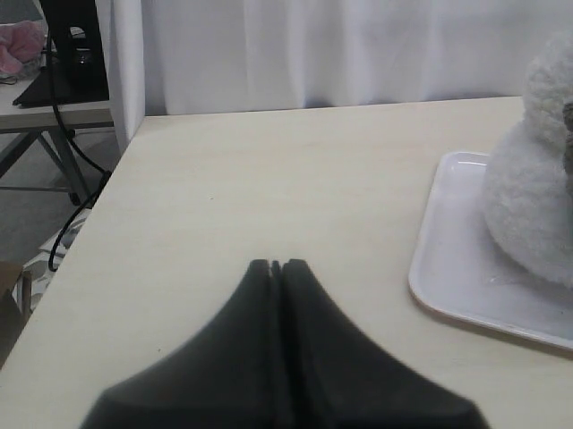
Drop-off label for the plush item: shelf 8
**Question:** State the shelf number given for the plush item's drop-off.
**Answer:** The plush item should go to shelf 8.

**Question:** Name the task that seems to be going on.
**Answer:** Possibly moving a plush toy to or from a tray

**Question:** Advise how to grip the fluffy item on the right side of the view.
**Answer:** Close the gripper gently around a thick part of its soft body so it is held without being crushed.

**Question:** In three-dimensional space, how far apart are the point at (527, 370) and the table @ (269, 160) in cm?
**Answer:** 38.9 centimeters.

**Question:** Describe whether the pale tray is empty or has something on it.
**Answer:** The tray has a fluffy, light-coloured item on it.

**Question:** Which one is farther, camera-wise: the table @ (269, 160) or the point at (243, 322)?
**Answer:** The table @ (269, 160).

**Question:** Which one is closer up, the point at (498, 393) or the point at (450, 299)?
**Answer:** The point at (498, 393).

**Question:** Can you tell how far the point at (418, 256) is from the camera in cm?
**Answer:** 42.7 centimeters.

